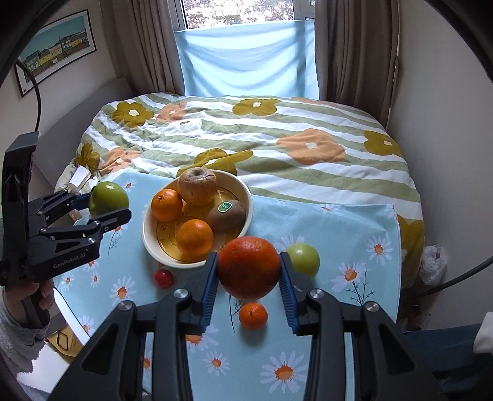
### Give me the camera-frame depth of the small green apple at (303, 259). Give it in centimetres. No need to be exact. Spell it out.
twenty-three centimetres

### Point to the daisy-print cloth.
(339, 228)

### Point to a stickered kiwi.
(226, 214)

